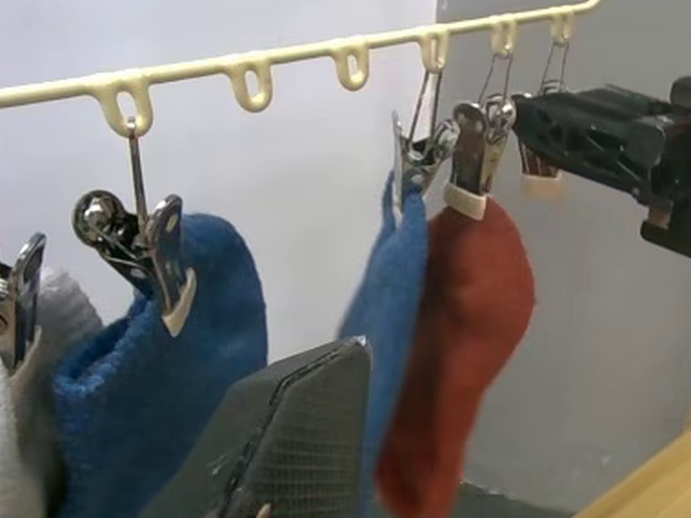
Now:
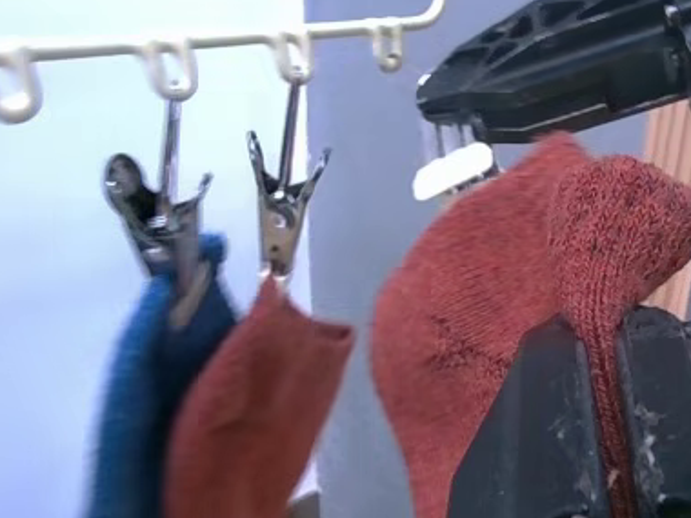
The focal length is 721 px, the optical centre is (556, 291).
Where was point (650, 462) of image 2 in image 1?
on the gripper
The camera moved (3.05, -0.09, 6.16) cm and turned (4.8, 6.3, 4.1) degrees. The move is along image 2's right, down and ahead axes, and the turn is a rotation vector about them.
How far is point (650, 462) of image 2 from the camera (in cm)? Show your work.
Same point in image 1: it moves with the camera, so can't triangulate
Estimated depth ≈ 6.7 cm
